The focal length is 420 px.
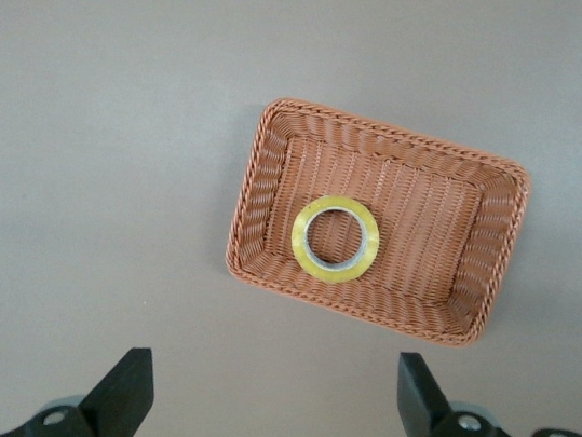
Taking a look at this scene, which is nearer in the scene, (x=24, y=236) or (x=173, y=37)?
(x=173, y=37)

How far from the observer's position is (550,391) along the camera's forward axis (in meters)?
0.574

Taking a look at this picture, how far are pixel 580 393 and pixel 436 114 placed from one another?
1.434 ft

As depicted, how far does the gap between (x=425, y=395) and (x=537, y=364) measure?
1.871ft

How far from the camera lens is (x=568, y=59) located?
53.2 centimetres

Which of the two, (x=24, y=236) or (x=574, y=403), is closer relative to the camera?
(x=574, y=403)

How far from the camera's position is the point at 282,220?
1.980 ft

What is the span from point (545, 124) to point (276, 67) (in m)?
0.370

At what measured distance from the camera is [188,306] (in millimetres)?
633

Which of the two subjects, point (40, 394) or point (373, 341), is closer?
point (373, 341)

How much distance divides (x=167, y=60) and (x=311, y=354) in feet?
1.554

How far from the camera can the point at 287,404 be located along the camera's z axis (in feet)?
2.056

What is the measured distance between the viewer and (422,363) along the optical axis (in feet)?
0.456

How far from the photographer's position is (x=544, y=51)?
0.535 meters

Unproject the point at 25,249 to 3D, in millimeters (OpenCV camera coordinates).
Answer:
(-413, 49, 657)

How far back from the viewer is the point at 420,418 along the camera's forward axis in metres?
0.120

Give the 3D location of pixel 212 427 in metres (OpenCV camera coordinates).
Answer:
(-0.121, 0.323, 0.646)
